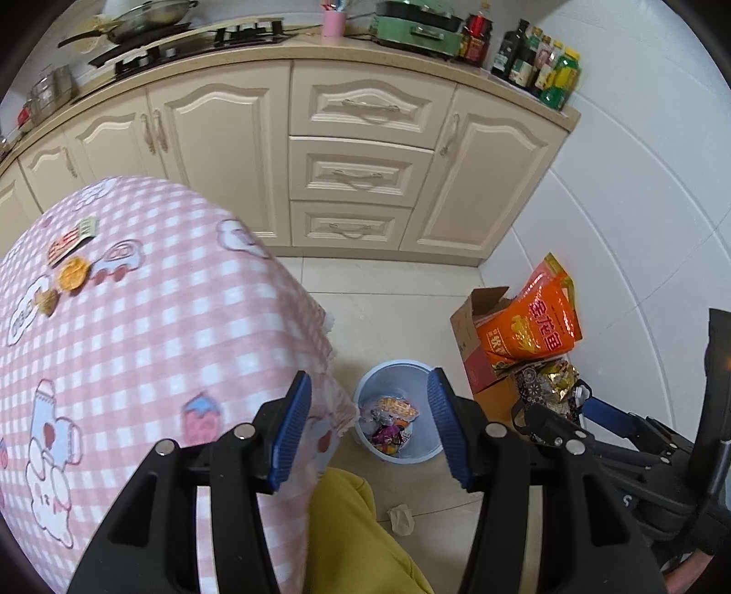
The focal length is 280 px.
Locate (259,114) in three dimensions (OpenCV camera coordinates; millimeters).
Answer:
(-273, -482, 549)

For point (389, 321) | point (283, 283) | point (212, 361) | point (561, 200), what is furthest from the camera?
point (389, 321)

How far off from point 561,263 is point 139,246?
0.97 m

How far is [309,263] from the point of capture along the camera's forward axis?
1073 millimetres

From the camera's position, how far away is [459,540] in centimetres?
62.8

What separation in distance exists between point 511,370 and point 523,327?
21.0 cm

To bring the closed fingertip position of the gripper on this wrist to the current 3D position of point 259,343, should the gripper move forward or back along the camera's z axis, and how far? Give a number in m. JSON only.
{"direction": "forward", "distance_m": 0.026}

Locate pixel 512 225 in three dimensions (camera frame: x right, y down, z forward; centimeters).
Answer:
(55.6, -31.2, 95.6)

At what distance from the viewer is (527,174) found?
749 millimetres

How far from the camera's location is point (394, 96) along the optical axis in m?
0.55

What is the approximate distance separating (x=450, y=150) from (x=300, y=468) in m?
0.82

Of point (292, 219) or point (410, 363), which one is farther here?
point (292, 219)

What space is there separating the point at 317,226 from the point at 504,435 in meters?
0.94

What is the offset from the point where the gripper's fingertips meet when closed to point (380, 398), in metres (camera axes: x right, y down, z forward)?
(0.037, 0.237, 0.667)

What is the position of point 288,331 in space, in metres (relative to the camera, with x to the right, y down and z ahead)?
(-0.052, 0.017, 0.180)

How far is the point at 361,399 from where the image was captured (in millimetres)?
632

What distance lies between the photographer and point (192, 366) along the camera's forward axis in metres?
0.14

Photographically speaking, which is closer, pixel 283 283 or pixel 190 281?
pixel 190 281

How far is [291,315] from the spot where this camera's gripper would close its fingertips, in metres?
0.09

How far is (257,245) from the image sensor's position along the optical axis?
211mm

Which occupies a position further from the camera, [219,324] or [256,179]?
[256,179]

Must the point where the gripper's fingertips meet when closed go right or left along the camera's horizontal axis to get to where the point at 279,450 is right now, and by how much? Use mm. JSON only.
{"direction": "left", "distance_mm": 25}

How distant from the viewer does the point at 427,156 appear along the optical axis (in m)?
0.71

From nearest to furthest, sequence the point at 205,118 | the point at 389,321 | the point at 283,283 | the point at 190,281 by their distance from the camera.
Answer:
the point at 190,281, the point at 283,283, the point at 205,118, the point at 389,321

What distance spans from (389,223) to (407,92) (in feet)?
1.54

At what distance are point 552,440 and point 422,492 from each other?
2.735 ft

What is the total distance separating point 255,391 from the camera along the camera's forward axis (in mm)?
141
